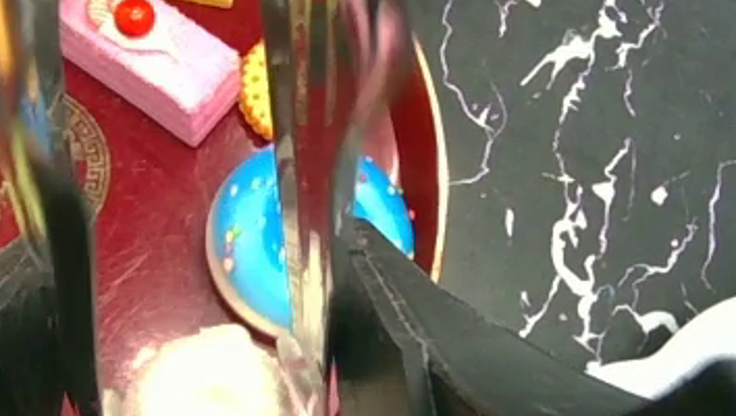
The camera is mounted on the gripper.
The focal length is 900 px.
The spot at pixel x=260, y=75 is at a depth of 32.2 cm.
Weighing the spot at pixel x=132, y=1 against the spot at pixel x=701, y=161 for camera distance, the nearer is the spot at pixel x=132, y=1.
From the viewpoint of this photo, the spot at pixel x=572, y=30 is 36.9 cm away.
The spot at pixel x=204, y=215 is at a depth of 31.4 cm.
